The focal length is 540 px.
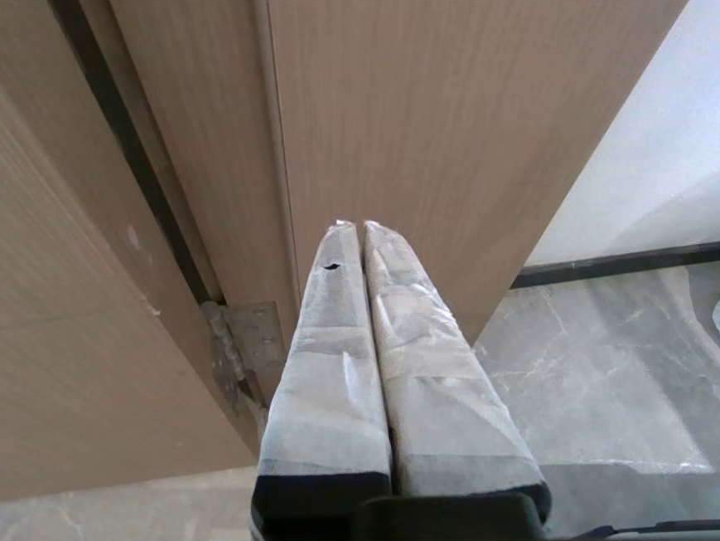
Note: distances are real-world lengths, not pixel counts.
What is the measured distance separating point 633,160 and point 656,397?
1.138 ft

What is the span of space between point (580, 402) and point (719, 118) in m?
0.389

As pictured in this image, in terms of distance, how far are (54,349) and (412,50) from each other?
0.847 feet

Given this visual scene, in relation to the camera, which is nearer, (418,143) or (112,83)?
(112,83)

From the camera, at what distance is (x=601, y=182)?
0.669 m

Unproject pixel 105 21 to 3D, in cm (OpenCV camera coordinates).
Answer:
(-10.9, -10.7, 22.4)

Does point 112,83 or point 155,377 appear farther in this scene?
point 155,377

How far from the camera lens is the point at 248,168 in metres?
0.315

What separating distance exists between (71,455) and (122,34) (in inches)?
17.67

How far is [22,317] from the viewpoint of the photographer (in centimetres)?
27.1

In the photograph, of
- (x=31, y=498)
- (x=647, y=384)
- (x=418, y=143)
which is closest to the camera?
(x=418, y=143)

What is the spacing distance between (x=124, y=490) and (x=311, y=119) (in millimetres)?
622

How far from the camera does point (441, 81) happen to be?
0.841 feet

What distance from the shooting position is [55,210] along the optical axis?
0.669 feet

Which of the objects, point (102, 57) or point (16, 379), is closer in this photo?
point (102, 57)

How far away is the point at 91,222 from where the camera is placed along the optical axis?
0.707ft

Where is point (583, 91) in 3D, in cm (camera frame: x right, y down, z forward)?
(11.1, -8.9, 28.1)

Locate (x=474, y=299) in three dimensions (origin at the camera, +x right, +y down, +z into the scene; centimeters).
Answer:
(9.8, 2.5, 48.5)

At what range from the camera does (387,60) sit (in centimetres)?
23.9

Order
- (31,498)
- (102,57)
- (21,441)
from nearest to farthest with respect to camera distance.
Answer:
(102,57)
(21,441)
(31,498)

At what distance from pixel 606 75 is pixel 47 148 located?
0.253 m

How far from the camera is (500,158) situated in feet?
1.033

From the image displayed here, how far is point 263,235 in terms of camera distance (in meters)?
0.374
